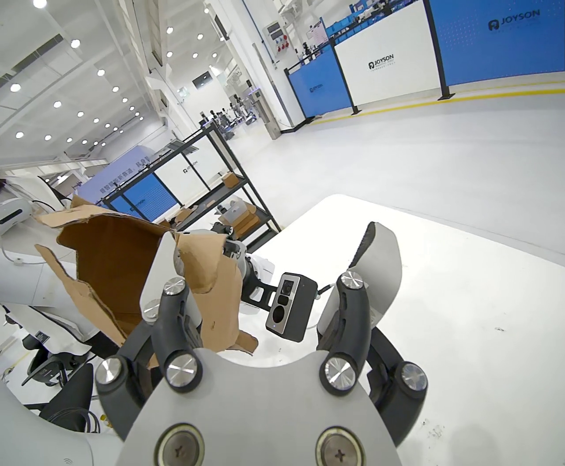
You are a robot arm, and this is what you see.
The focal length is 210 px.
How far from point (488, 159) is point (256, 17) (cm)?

414 cm

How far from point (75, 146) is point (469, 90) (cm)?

719 cm

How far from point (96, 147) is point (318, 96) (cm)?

516 cm

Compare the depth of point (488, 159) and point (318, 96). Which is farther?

point (318, 96)

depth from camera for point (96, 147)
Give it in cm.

499 cm

